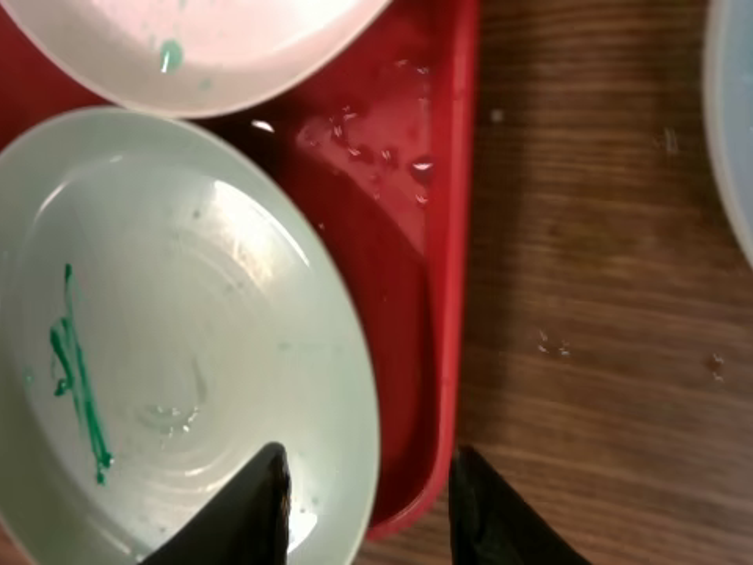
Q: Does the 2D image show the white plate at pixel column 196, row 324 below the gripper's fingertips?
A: no
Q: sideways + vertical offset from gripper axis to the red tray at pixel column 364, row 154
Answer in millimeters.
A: 2 millimeters left, 43 millimeters up
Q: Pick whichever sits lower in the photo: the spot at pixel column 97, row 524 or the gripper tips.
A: the spot at pixel column 97, row 524
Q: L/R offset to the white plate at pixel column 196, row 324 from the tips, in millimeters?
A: 61 millimeters left
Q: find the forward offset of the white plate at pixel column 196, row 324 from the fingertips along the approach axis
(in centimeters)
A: 8.5 centimeters
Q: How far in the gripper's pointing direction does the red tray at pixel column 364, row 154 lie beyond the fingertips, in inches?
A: 3.1 inches
